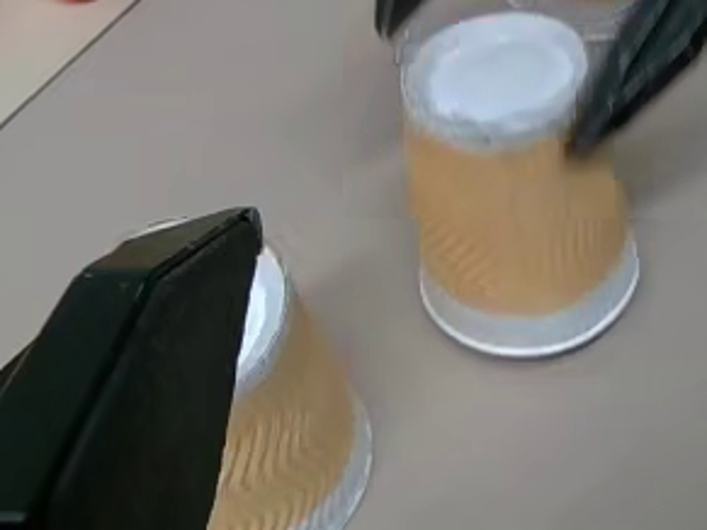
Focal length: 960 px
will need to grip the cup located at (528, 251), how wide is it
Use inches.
2.2 in.
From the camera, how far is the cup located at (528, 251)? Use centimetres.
27.0 cm.
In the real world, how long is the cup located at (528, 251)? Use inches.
4.1 in.
